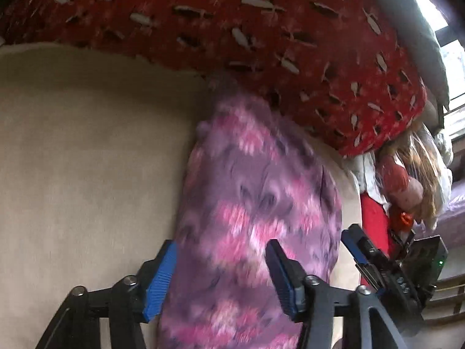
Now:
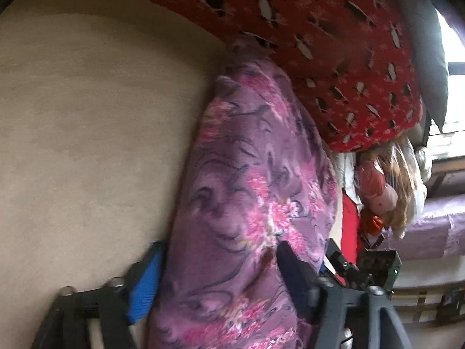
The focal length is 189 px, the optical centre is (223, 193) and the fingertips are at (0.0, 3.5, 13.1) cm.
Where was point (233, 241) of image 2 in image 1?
[207, 264]
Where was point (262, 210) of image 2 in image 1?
[241, 235]
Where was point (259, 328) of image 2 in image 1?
[258, 333]
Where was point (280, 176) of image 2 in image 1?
[262, 201]
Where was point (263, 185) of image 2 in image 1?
[239, 214]
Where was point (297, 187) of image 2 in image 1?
[287, 206]
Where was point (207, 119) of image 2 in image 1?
[189, 167]
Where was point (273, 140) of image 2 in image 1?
[245, 173]
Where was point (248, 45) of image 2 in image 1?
[220, 85]
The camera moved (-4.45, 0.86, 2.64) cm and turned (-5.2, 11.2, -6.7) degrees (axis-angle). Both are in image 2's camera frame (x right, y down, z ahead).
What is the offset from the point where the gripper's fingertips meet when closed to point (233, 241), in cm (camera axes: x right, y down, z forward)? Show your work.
Match in image 1: (207, 264)
Lens distortion: small
Without the rotation = (207, 264) rotated by (5.2, -11.2, 6.7) degrees = (162, 243)
Disparity in x = 162 − 233 = -71 px
Pixels from centre = 162 − 223 = -61 px
Depth = (focal length × move right − pixels from centre × move ahead) ÷ disparity = (189 × (-4.45) − (-61) × 2.64) ÷ (-71) = (-841.05 − (-161.04)) ÷ (-71) = -680.01 ÷ (-71) = 9.6 cm
Right of the camera = (x − centre x) × depth ÷ focal length = (233 − 223) × 9.6 ÷ 189 = 0.5 cm
Down from the camera = (y − centre y) × depth ÷ focal length = (241 − 193) × 9.6 ÷ 189 = 2.4 cm
From the fingertips = (right, down, depth) − fingertips = (0.5, 2.4, 9.6) − (0.0, 3.5, 13.1) = (0.5, -1.1, -3.5) cm
Between the fingers? no
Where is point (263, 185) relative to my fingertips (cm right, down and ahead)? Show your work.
Match in image 1: (239, 214)
Lens distortion: small
Without the rotation = (239, 214) rotated by (5.2, -11.2, 6.7) degrees = (200, 196)
Disparity in x = 200 − 263 = -63 px
Pixels from centre = 200 − 223 = -23 px
Depth = (focal length × move right − pixels from centre × move ahead) ÷ disparity = (189 × (-4.45) − (-23) × 2.64) ÷ (-63) = (-841.05 − (-60.72)) ÷ (-63) = -780.33 ÷ (-63) = 12.4 cm
Right of the camera = (x − centre x) × depth ÷ focal length = (263 − 223) × 12.4 ÷ 189 = 2.6 cm
Down from the camera = (y − centre y) × depth ÷ focal length = (185 − 193) × 12.4 ÷ 189 = -0.5 cm
From the fingertips = (right, down, depth) − fingertips = (2.6, -0.5, 12.4) − (0.0, 3.5, 13.1) = (2.6, -4.0, -0.7) cm
Between the fingers? no
